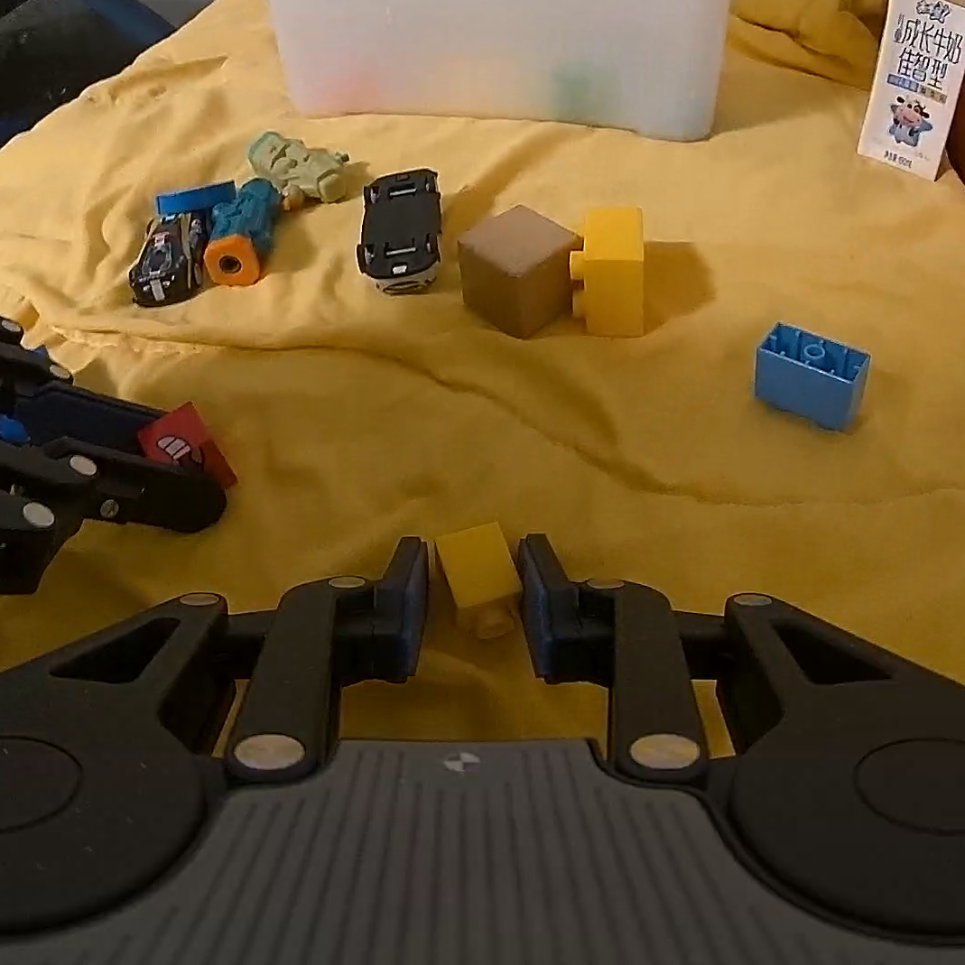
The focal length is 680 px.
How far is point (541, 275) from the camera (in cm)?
20.1
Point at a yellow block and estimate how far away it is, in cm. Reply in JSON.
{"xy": [607, 270], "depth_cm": 19.5}
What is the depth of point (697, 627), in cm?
8.6
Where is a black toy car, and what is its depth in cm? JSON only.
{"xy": [401, 205], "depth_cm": 24.1}
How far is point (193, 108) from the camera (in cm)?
34.7
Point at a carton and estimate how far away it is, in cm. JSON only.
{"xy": [932, 13], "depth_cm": 22.5}
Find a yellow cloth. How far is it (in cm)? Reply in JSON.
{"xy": [366, 416], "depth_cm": 19.1}
